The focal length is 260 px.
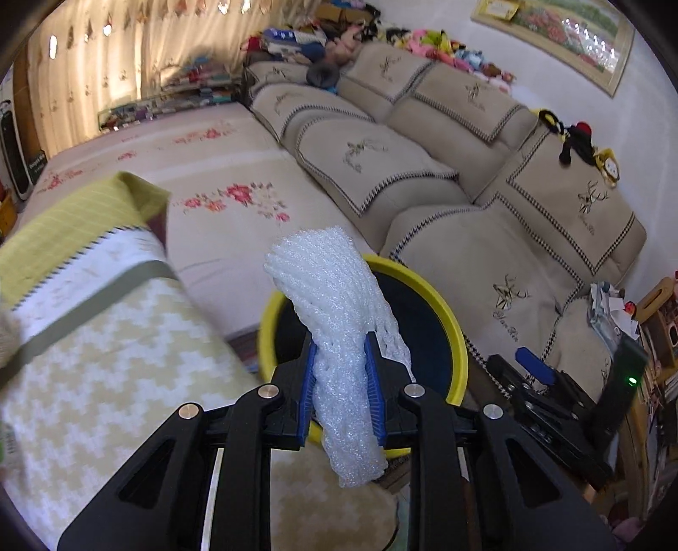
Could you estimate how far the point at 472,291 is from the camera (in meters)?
0.703

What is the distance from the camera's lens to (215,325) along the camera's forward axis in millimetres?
699

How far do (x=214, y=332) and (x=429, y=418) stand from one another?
0.578 ft

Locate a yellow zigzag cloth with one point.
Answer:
(106, 360)

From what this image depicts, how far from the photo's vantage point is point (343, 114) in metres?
1.264

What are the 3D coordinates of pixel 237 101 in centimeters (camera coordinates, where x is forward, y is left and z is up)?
(178.1, 87.2, 155.4)

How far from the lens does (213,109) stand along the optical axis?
1633 millimetres

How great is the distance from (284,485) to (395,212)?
2.884ft

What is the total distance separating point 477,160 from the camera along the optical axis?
1.048 meters

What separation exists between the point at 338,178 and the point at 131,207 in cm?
91.0

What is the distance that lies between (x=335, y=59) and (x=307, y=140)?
115.4 centimetres

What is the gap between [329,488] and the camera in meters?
0.136

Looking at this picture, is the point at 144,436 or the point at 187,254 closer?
the point at 144,436

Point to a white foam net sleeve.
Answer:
(322, 276)

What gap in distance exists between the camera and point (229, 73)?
168.4 centimetres

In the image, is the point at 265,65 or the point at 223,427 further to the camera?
the point at 265,65

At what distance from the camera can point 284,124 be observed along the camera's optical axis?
4.112 ft

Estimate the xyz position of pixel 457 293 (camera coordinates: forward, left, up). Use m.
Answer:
(0.725, -0.359, -0.042)

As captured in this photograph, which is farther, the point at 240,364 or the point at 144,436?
the point at 240,364
